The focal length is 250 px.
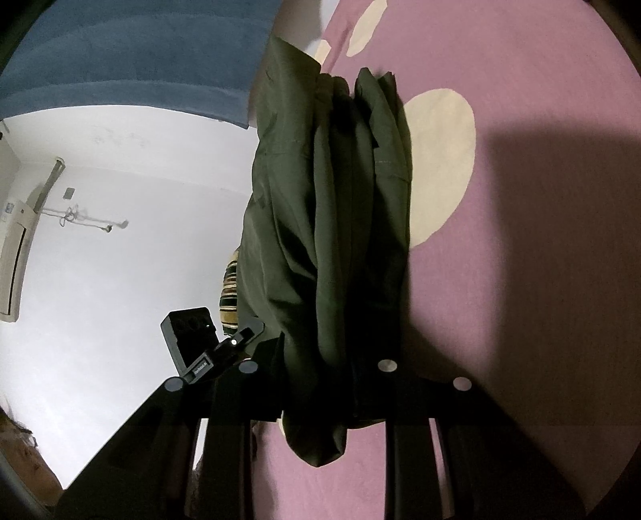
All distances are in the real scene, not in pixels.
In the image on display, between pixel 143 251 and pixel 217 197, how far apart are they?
21.72 inches

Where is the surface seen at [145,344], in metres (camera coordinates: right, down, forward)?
(-0.939, 0.460, 1.020)

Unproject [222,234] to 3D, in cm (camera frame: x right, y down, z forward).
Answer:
(-56.6, -13.7, 134.0)

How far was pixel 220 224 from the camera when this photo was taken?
134.8cm

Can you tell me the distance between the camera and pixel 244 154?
3.389ft

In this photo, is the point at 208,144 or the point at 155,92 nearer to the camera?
the point at 155,92

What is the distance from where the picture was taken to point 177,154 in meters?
1.027

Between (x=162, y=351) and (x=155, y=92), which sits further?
(x=162, y=351)

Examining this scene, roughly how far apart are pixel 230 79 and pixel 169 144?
0.647 m

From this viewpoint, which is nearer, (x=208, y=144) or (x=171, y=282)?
(x=208, y=144)

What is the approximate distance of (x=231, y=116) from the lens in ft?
2.153

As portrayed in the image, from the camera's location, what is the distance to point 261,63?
55.9 centimetres

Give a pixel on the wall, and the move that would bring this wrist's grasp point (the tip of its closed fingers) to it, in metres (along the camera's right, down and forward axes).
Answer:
[119,280], offset (-1.117, 0.085, 0.903)

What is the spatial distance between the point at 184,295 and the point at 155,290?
0.177m

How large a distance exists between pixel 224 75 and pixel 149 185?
3.467 ft

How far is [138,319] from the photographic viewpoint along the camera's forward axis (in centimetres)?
103.5

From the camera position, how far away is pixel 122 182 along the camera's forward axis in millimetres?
1137

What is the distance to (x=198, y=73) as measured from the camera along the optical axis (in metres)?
0.486
